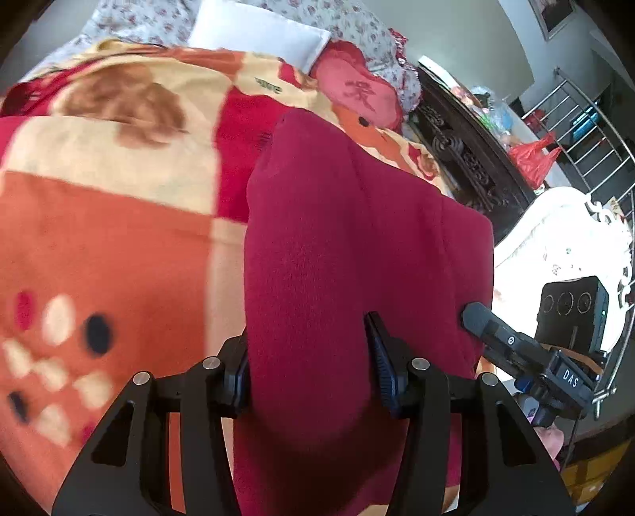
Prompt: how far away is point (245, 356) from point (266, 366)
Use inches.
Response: 0.4 inches

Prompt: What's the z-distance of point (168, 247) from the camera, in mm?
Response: Approximately 173 millimeters.

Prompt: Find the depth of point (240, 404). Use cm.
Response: About 6.6 centimeters from the camera.

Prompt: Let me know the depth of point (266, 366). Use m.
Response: The camera is 0.078 meters from point (266, 366).

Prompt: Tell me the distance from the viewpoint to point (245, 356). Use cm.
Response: Roughly 8.1 centimeters from the viewpoint.

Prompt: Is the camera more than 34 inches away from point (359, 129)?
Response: No.

